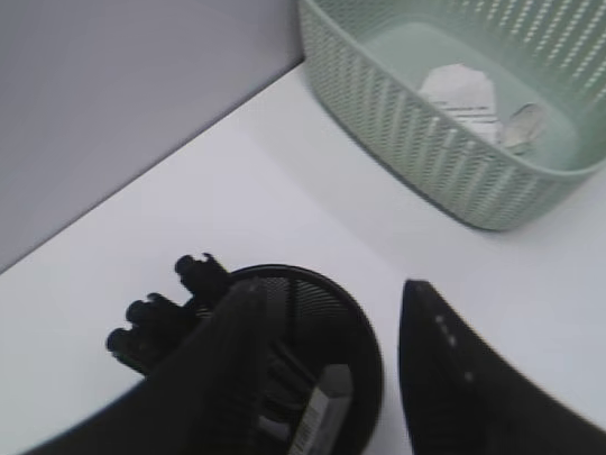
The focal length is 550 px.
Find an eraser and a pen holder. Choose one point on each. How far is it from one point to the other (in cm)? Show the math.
Eraser: at (321, 417), depth ≈ 19.0 cm
Pen holder: at (349, 316), depth ≈ 20.8 cm
Offset across the image ≈ 3.1 cm
Depth offset = 20.8 - 19.0 = 1.8 cm
Total distance = √(offset across the image² + depth offset²) = √(3.1² + 1.8²) = 3.6 cm
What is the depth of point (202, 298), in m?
0.206
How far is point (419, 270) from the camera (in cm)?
32.3
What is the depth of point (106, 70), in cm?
28.1
